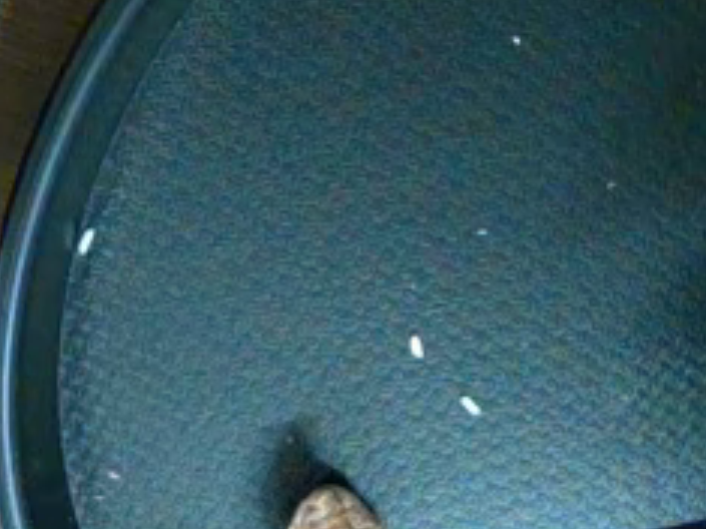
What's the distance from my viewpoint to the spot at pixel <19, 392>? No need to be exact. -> 227 millimetres
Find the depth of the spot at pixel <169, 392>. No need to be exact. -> 247 millimetres
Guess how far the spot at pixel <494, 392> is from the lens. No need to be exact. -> 263 millimetres
